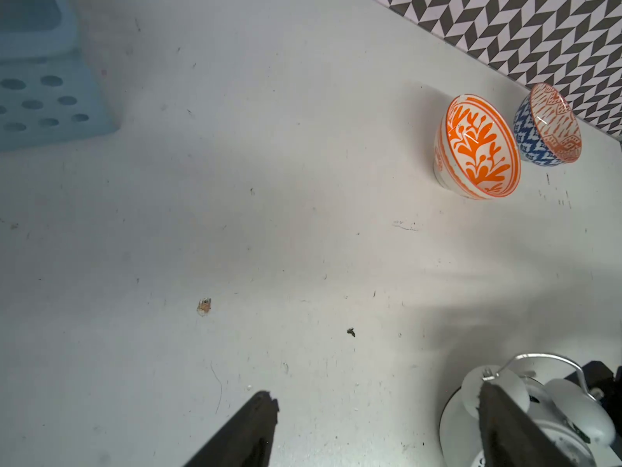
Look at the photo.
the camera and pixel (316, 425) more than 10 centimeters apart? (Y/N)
Y
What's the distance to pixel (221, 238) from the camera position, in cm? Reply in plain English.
Along the camera's viewing axis, pixel (221, 238) is 23.2 centimeters out.
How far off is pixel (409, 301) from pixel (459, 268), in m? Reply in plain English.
The straight-line distance between pixel (459, 268) and pixel (409, 301) is 0.086 meters.
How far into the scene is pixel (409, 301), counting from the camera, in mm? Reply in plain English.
The z-distance from the camera to pixel (409, 301) is 265 millimeters.
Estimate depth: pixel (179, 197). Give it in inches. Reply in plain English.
Pixel (179, 197) appears at a camera distance of 9.1 inches.
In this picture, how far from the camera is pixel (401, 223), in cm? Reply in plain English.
Pixel (401, 223) appears at a camera distance of 28.8 centimeters.
